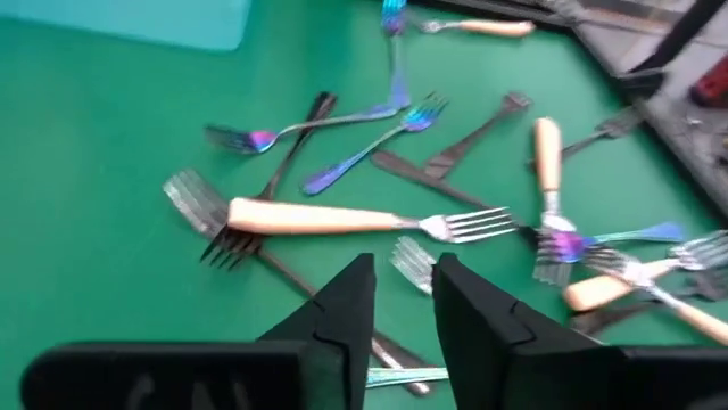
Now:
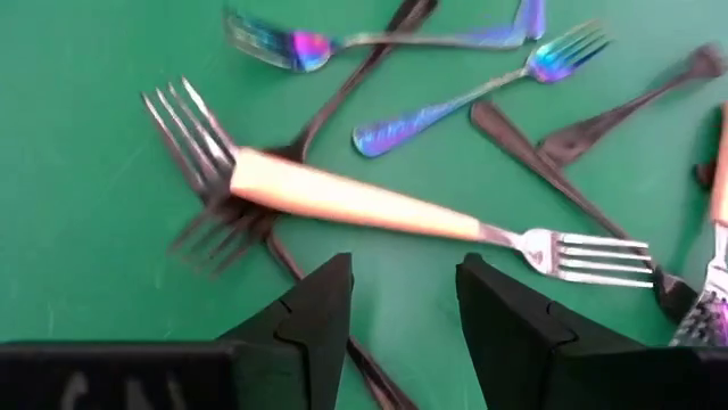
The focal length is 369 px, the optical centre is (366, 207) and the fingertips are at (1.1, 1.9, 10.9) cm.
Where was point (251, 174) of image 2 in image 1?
[242, 211]
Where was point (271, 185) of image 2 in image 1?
[256, 215]
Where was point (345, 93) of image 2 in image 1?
[288, 160]
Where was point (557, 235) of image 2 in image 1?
[447, 217]
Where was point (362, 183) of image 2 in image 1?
[315, 206]
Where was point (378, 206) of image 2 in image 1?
[325, 215]
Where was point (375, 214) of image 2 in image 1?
[325, 221]
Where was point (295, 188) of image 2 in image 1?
[272, 216]
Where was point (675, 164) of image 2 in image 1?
[512, 162]
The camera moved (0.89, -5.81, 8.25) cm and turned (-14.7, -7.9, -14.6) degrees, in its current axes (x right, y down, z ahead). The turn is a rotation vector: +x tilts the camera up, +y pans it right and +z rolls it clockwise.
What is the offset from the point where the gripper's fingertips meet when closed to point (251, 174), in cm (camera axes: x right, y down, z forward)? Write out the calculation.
Same point in image 1: (242, 211)
Lens distortion: small
With the camera's turn undone = (242, 211) rotated by (14.7, 7.9, 14.6) degrees = (307, 91)
Disparity in y = 91 - 174 = -83 px
Pixels from centre = 91 - 207 = -116 px
Depth = (focal length · move down - pixels from centre · move ahead) / disparity = (369 · (-5.81) - (-116) · 8.25) / (-83) = (-2143.89 - (-957)) / (-83) = -1186.89 / (-83) = 14.3 cm
Right of the camera = (x - centre x) · depth / focal length = (251 - 366) · 14.3 / 369 = -4.5 cm
Down from the camera = (y - centre y) · depth / focal length = (174 - 207) · 14.3 / 369 = -1.3 cm
From the fingertips = (right, down, depth) - fingertips = (-4.5, -1.3, 14.3) - (1.1, 1.9, 10.9) = (-5.6, -3.2, 3.4) cm
Between the fingers? no
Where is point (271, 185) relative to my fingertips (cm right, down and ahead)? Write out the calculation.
Same point in image 1: (256, 215)
Lens distortion: small
With the camera's turn undone = (256, 215) rotated by (14.7, 7.9, 14.6) degrees = (320, 99)
Disparity in y = 99 - 185 = -86 px
Pixels from centre = 99 - 207 = -108 px
Depth = (focal length · move down - pixels from centre · move ahead) / disparity = (369 · (-5.81) - (-108) · 8.25) / (-86) = (-2143.89 - (-891)) / (-86) = -1252.89 / (-86) = 14.6 cm
Right of the camera = (x - centre x) · depth / focal length = (271 - 366) · 14.6 / 369 = -3.8 cm
Down from the camera = (y - centre y) · depth / focal length = (185 - 207) · 14.6 / 369 = -0.9 cm
From the fingertips = (right, down, depth) - fingertips = (-3.8, -0.9, 14.6) - (1.1, 1.9, 10.9) = (-4.9, -2.8, 3.7) cm
Between the fingers? no
